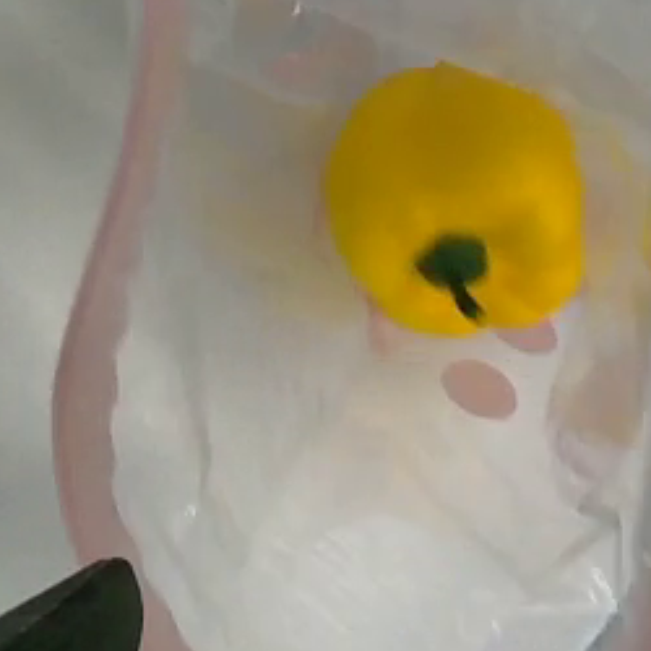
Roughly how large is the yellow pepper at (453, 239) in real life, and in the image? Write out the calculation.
Real size ≈ 8.5 cm
Edge pixels: (453, 66), (453, 334)
Size in pixels = 334 − 66 = 268 px
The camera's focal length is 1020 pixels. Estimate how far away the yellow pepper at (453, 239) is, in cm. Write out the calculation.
Distance from the camera = focal length × real size ÷ size in pixels = 1020 × 8.5 ÷ 268 = 32.4 cm
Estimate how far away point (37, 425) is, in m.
0.323
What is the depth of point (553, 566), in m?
0.410
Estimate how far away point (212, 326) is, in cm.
34.6
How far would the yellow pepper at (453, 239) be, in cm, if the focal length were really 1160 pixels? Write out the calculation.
Distance from the camera = focal length × real size ÷ size in pixels = 1160 × 8.5 ÷ 268 = 36.8 cm
